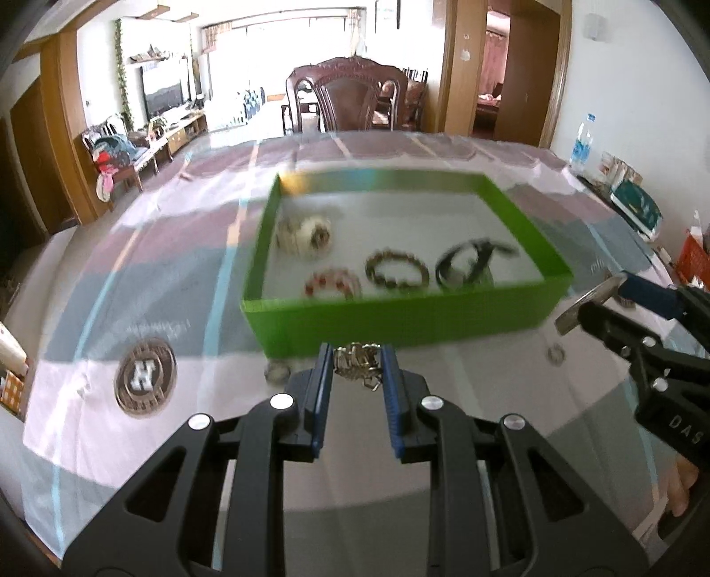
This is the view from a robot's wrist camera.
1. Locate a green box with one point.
column 401, row 317
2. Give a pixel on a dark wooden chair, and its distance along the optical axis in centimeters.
column 349, row 99, 84.1 cm
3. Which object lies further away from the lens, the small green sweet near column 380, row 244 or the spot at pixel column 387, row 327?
I don't see the small green sweet anywhere in the frame.
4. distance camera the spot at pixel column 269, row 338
18.9 cm
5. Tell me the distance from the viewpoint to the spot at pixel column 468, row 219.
36.2 cm
